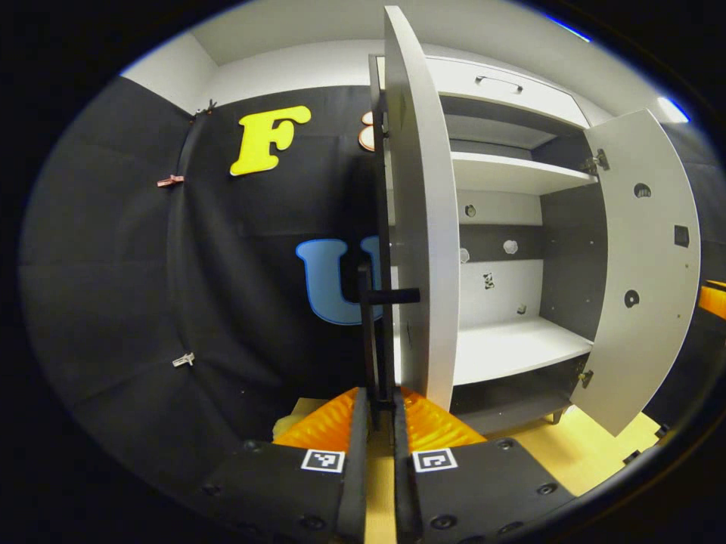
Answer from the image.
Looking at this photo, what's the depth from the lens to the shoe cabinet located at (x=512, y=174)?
17.0 cm
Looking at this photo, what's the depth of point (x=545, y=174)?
15.0 cm
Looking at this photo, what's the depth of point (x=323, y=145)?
35.4 cm
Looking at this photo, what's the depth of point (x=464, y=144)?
22.9 cm
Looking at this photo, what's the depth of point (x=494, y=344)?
22.0 cm
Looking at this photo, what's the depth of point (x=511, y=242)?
26.4 cm
